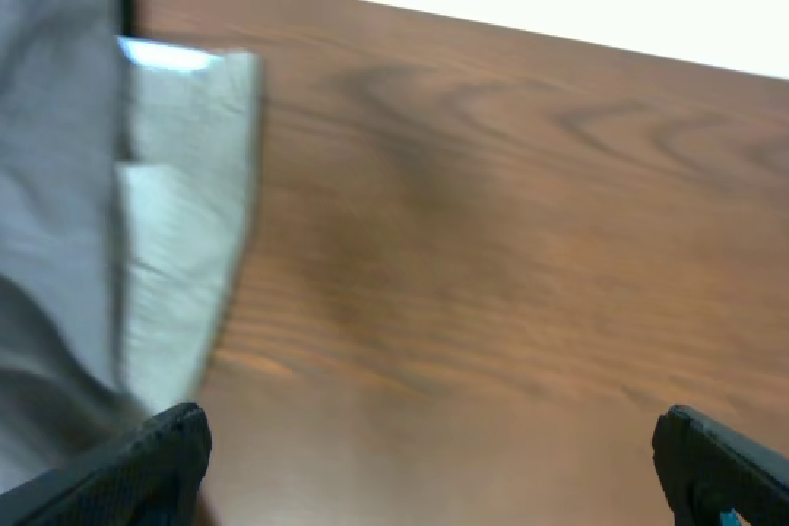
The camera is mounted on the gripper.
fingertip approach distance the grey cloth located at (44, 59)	25.5 cm
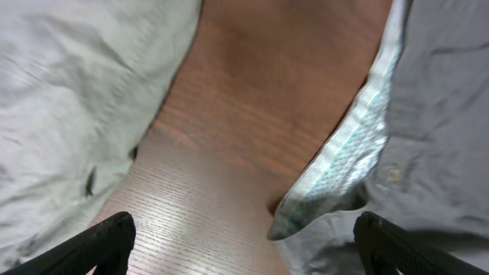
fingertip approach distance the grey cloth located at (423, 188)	20.1 cm
